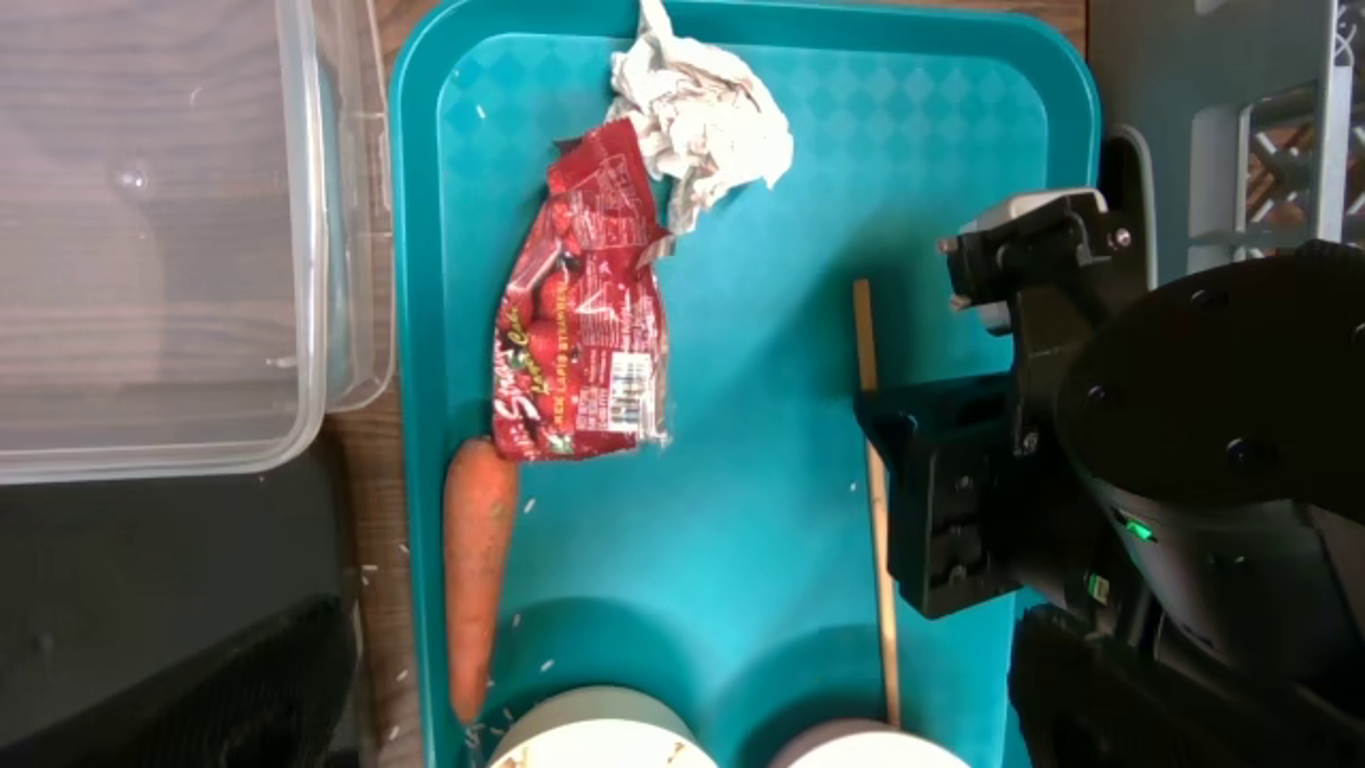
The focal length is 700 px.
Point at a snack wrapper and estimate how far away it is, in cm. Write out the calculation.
Position in the image: (581, 333)
Edge pixels: (580, 139), (580, 457)
Size in pixels = 457 − 139 = 318 px
Physical size ≈ 12.4 cm
Depth = focal length × physical size ÷ size in pixels = 700 × 12.4 ÷ 318 = 27.3 cm
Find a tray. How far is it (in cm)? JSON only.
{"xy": [689, 587], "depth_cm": 32.4}
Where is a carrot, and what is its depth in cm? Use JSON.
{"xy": [480, 478], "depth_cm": 27.7}
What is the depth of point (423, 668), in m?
0.30
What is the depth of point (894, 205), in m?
0.31
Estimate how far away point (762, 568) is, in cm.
32.8
